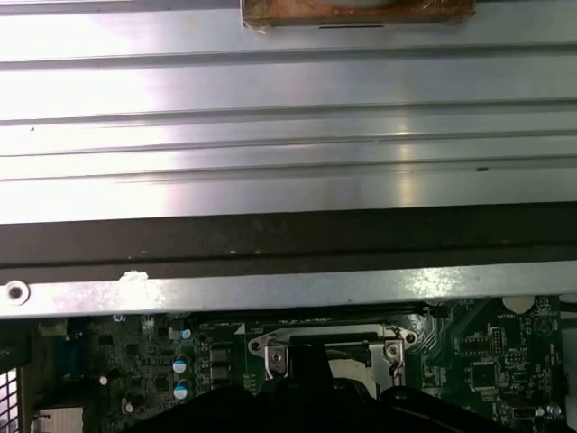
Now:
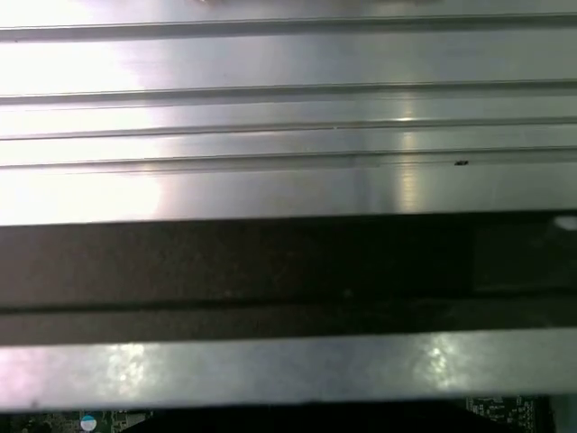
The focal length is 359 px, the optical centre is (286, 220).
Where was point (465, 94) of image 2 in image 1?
[485, 110]
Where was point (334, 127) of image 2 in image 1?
[375, 139]
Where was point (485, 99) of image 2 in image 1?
[502, 115]
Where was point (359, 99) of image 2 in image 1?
[395, 116]
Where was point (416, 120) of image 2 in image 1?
[443, 133]
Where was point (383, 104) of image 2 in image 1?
[416, 119]
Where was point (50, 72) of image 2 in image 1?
[130, 94]
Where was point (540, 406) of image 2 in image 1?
[556, 372]
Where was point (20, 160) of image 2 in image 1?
[102, 169]
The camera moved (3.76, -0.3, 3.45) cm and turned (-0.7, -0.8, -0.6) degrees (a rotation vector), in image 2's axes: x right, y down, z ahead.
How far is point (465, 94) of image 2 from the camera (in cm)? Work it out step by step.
In image 1: (485, 110)
Lens distortion: small
Corrected for the turn = (485, 110) rotated by (0.7, 0.8, 0.6) degrees = (494, 106)
Shift in x = 494 - 465 = 29 px
Pixels from centre = 494 - 286 = 208 px
Depth = (focal length × move right - pixels from centre × move ahead) / shift = (359 × 3.76 - 208 × 3.45) / 29 = (1349.84 - 717.6) / 29 = 632.24 / 29 = 21.8 cm
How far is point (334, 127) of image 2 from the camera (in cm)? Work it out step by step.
In image 1: (375, 139)
Lens distortion: small
Corrected for the turn = (375, 139) rotated by (0.7, 0.8, 0.6) degrees = (381, 135)
Shift in x = 381 - 334 = 47 px
Pixels from centre = 381 - 286 = 95 px
Depth = (focal length × move right - pixels from centre × move ahead) / shift = (359 × 3.76 - 95 × 3.45) / 47 = (1349.84 - 327.75) / 47 = 1022.09 / 47 = 21.7 cm
